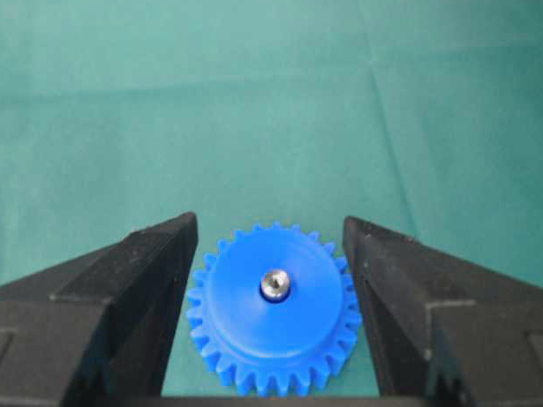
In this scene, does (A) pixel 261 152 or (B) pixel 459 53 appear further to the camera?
(B) pixel 459 53

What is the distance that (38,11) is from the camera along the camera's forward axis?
39.2 centimetres

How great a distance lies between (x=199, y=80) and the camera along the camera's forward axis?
36.2 cm

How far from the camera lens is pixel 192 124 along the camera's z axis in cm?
34.5

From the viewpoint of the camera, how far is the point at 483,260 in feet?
0.991

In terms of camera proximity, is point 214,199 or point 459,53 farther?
point 459,53

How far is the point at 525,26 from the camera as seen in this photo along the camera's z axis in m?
0.385

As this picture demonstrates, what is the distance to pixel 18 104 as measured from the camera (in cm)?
35.2

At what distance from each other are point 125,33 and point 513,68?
253 mm

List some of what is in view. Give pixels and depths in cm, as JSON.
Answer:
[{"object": "gear", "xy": [275, 304], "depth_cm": 24.5}, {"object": "tiny silver-grey metal pin", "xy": [275, 282], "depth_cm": 24.6}]

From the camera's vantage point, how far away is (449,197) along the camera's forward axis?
0.321m

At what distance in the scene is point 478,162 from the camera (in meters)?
0.332

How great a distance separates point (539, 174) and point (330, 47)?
0.151 m

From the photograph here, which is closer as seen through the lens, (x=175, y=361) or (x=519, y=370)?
(x=519, y=370)

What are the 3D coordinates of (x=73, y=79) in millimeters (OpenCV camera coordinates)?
(-125, -79, 362)

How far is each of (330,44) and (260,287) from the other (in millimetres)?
196

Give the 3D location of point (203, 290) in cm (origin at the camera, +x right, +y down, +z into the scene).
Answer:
(-3.1, 3.9, 25.8)

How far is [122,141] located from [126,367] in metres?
0.240
